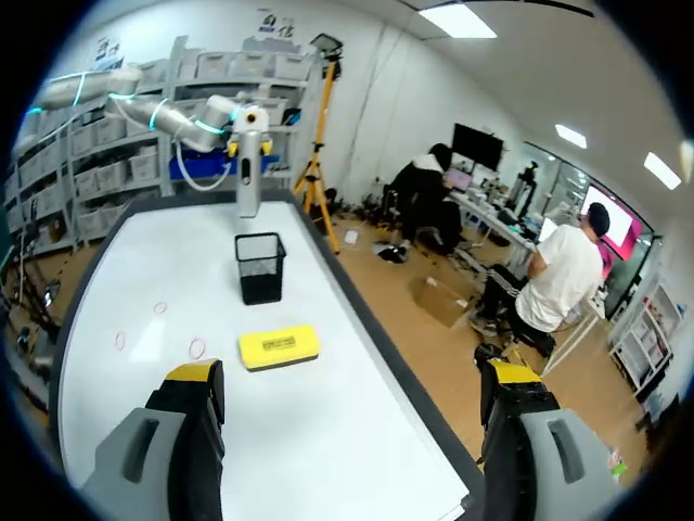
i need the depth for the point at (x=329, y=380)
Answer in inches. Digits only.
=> 11
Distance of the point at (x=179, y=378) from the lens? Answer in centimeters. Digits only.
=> 6
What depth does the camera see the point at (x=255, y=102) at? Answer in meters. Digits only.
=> 1.28
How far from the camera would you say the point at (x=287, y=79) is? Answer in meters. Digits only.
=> 1.29
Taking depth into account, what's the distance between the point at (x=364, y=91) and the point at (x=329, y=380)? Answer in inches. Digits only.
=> 112
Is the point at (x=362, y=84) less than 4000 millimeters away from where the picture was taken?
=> Yes.
